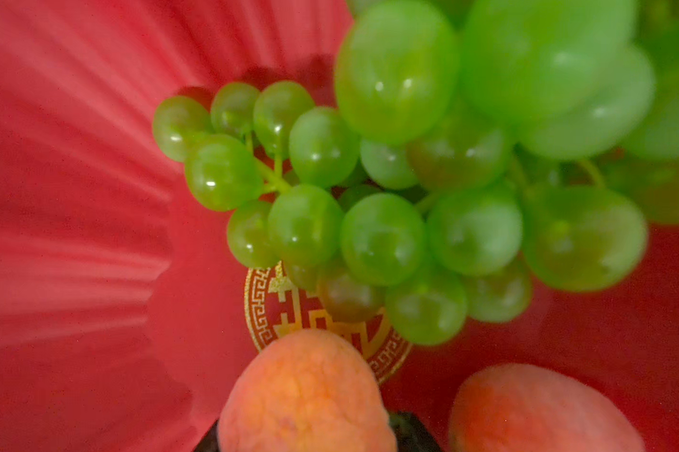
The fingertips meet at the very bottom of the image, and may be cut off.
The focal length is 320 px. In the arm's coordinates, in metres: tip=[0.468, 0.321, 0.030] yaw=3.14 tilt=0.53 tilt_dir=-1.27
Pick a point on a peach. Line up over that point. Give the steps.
Peach: pixel (306, 433)
Where the gripper would land: (317, 430)
Offset right in the image ~ 0.004 m
Offset up in the image ~ 0.015 m
Image right, in the arm's axes = (cos(yaw), sin(yaw)) = (cos(3.14), sin(3.14)) = (-1.000, 0.002)
Image up, in the arm's axes = (-sin(yaw), cos(yaw)) = (-0.002, -1.000)
Move = offset right * image right + offset up * image up = 0.004 * (-1.000, 0.002) + 0.015 * (-0.002, -1.000) = (-0.004, -0.015) m
Target = tip + move = (0.468, 0.321) + (-0.004, -0.015) = (0.464, 0.306) m
Distance to move = sqrt((-0.004)**2 + (-0.015)**2) = 0.016 m
Lined up to begin with (within 0.02 m)? 0.016 < 0.02, so yes
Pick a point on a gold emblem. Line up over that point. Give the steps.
Gold emblem: pixel (258, 309)
Where the gripper would land: (317, 430)
Offset right in the image ~ -0.023 m
Offset up in the image ~ 0.030 m
Image right, in the arm's axes = (cos(yaw), sin(yaw)) = (cos(3.14), sin(3.14)) = (-1.000, 0.002)
Image up, in the arm's axes = (-sin(yaw), cos(yaw)) = (-0.002, -1.000)
Move = offset right * image right + offset up * image up = -0.023 * (-1.000, 0.002) + 0.030 * (-0.002, -1.000) = (0.023, -0.030) m
Target = tip + move = (0.468, 0.321) + (0.023, -0.030) = (0.491, 0.291) m
Distance to move = sqrt(0.023**2 + (-0.030)**2) = 0.038 m
Lined up to begin with (within 0.02 m)? 0.038 >= 0.02, so no
